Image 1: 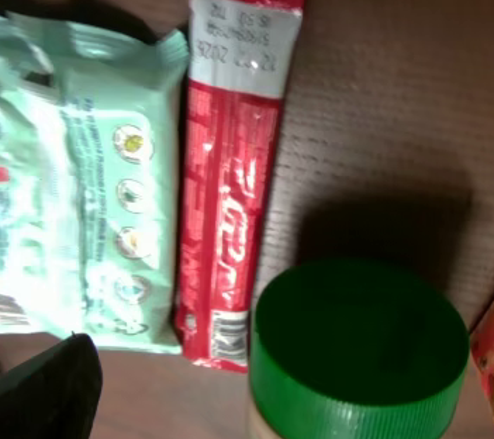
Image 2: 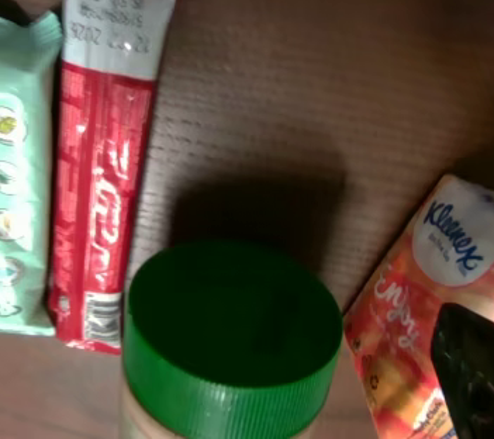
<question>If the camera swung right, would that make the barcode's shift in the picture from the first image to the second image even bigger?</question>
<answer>yes</answer>
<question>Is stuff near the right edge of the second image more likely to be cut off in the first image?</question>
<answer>yes</answer>
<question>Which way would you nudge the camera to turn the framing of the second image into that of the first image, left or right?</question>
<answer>left</answer>
